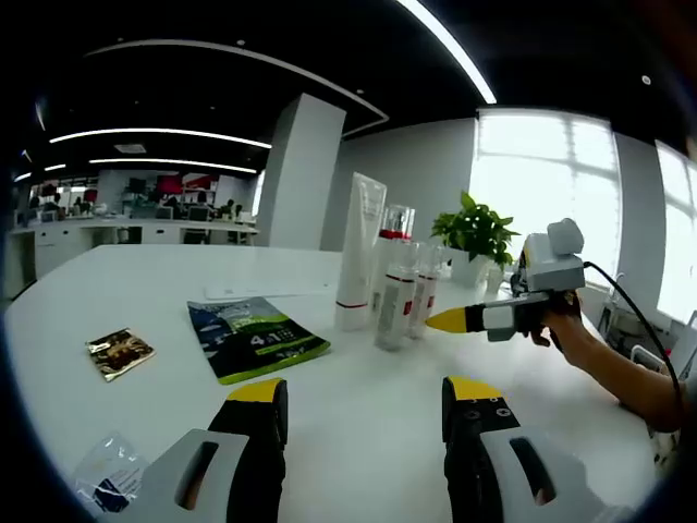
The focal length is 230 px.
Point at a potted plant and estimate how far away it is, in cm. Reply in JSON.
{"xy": [477, 236], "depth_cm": 80.2}
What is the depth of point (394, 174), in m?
2.649
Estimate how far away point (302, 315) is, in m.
0.304
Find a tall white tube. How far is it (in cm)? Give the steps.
Pixel: (368, 193)
Endpoints: (349, 329), (370, 179)
Size in the image = √((370 - 349)² + (329 - 179)²) = 151 px
Real size ≈ 18.1 cm
Distance = focal length × real size / size in the image = 230 × 18.1 / 151 = 27.6 cm
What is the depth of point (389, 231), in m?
0.304
